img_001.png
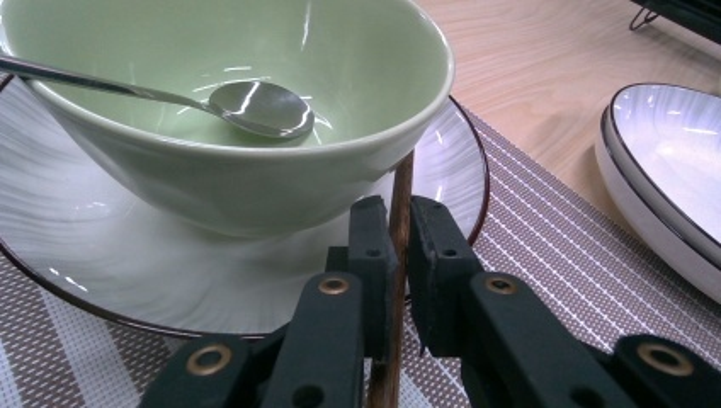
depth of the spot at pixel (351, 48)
around 16.2 cm
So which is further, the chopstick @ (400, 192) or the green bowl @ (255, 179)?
the chopstick
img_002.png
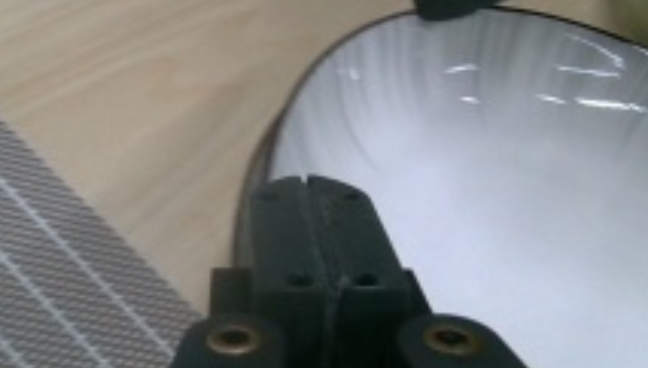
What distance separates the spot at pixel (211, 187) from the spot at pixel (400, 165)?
around 5.3 cm
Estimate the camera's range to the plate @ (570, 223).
around 20.7 cm
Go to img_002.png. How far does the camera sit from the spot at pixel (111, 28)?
around 20.0 cm
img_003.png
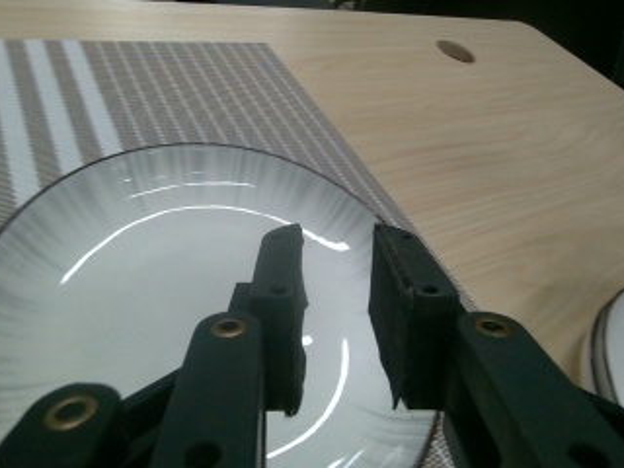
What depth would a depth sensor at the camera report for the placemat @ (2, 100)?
around 23.7 cm
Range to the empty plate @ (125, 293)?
around 18.1 cm
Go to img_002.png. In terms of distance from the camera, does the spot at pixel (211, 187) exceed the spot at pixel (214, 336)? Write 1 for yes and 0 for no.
1
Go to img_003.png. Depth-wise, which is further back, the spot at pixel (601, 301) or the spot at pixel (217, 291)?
the spot at pixel (601, 301)
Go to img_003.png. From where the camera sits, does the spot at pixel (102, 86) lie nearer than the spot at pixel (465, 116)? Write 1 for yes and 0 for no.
1
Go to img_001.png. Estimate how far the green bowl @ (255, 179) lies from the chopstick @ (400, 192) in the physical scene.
around 4.7 cm
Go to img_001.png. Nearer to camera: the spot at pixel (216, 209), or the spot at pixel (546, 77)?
the spot at pixel (216, 209)
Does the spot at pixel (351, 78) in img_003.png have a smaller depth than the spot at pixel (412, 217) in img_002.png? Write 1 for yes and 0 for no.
0
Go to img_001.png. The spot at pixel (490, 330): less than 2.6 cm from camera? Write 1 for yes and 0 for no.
0
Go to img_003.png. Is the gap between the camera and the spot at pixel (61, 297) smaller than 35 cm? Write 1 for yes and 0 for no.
1
